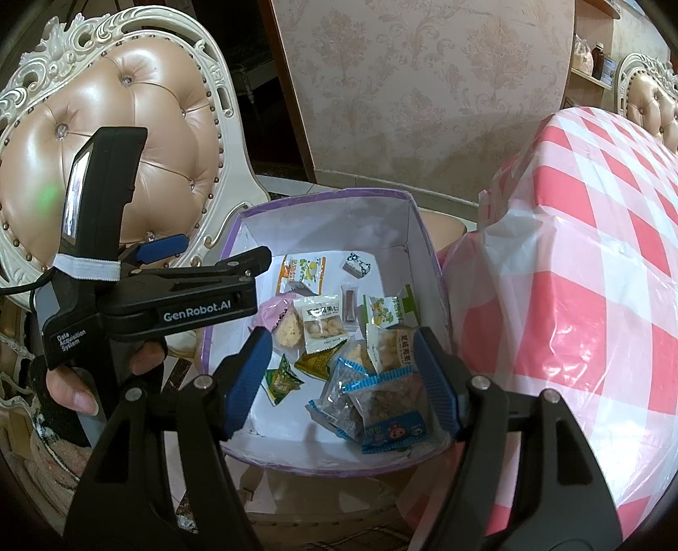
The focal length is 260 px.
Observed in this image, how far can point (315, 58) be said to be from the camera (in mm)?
673

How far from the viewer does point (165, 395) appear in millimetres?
69

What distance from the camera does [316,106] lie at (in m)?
0.847

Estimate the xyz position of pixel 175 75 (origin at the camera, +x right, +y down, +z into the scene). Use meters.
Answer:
(-0.263, -0.303, 0.259)

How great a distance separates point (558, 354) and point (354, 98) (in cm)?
93.6

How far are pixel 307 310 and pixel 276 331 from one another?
48 mm

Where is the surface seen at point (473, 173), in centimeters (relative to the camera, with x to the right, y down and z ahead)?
(48.7, -34.8, 83.4)

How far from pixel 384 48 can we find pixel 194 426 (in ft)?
2.969

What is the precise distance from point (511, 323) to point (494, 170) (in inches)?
35.82

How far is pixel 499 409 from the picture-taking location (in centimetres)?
6.1

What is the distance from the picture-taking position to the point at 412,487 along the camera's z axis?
225 mm

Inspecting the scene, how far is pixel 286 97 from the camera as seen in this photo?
88.2 cm

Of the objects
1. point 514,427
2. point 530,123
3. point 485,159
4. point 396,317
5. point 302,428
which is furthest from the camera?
point 485,159

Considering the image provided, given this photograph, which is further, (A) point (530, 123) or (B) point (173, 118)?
(A) point (530, 123)

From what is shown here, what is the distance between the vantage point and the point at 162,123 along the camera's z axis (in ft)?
0.888

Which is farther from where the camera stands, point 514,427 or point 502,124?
point 502,124

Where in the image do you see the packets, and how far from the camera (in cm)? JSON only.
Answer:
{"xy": [322, 324], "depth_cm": 32.1}

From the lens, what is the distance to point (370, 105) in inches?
30.58

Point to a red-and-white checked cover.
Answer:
(593, 254)
